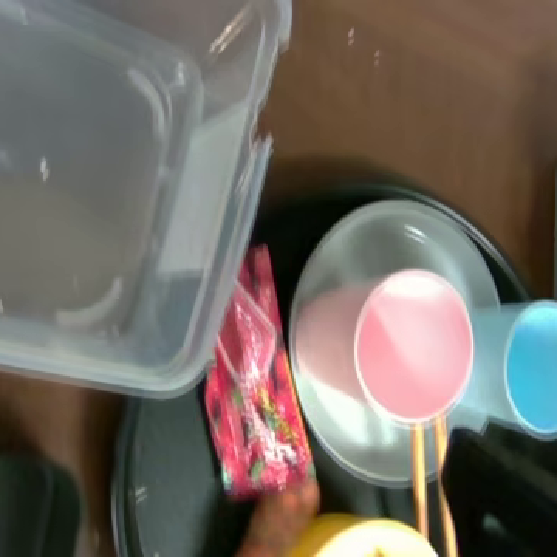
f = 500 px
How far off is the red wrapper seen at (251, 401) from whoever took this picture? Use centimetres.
29.1cm
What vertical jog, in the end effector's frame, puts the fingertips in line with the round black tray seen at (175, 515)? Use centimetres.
down 17.7cm
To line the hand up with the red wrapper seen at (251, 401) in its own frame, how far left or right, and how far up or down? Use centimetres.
right 1.9cm, down 12.0cm
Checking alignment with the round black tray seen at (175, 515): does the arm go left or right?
left
